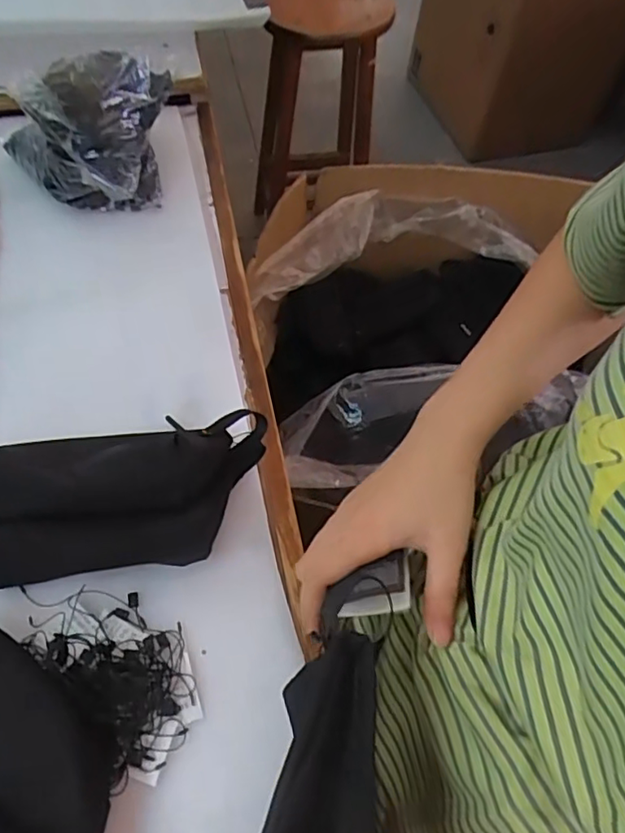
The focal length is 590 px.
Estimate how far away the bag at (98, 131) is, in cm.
58.7
